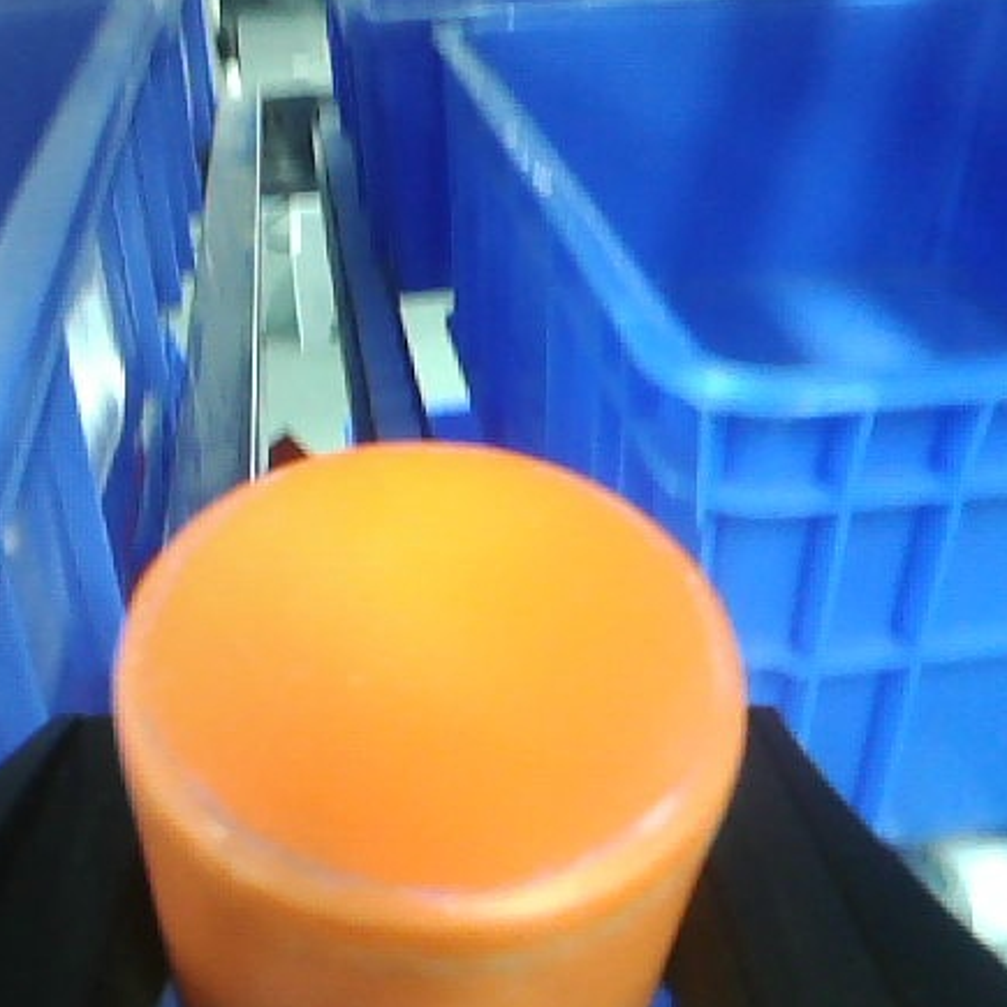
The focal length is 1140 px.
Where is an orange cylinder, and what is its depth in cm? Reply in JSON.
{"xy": [427, 649], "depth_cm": 8.5}
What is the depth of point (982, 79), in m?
0.620
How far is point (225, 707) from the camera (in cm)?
8.0
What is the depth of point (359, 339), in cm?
64.0
